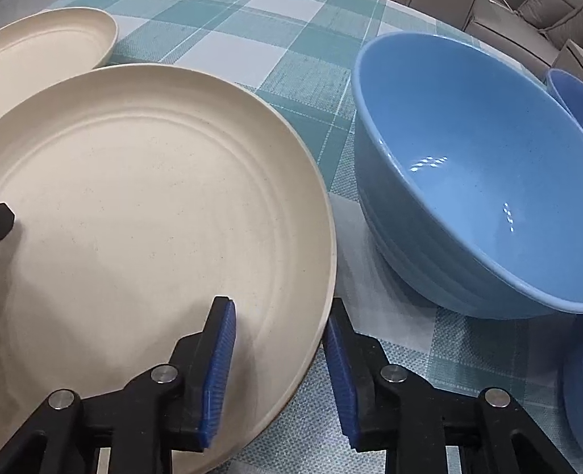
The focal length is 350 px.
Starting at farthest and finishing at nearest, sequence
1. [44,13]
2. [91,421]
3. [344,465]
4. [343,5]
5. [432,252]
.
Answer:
[343,5], [44,13], [344,465], [432,252], [91,421]

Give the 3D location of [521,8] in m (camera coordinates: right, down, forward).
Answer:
(0.953, -0.906, 0.951)

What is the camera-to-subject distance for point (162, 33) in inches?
10.67

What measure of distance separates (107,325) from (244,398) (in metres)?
0.070

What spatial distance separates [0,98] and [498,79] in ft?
1.241

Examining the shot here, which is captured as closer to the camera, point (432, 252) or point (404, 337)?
point (432, 252)

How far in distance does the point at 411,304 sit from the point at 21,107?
23.5cm

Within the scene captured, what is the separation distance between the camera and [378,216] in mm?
132

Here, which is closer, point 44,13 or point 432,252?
point 432,252

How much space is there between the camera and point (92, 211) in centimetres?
15.1

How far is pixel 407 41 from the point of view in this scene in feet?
0.518

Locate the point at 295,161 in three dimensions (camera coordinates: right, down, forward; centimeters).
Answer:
(0.2, -3.3, 14.8)

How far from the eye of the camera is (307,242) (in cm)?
13.8

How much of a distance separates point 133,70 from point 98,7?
267 mm

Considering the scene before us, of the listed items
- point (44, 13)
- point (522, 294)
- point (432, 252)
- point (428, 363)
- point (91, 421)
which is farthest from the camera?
point (44, 13)

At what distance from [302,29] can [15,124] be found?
28.0cm

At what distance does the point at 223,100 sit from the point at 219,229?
6.7 cm

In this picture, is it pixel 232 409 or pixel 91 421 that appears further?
pixel 232 409

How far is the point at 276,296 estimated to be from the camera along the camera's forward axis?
137mm

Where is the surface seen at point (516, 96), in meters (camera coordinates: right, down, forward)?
(0.145, -0.087, 0.175)

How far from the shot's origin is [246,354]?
126 millimetres

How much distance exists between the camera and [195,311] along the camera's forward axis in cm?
13.9

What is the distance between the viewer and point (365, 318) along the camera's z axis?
16.7 cm
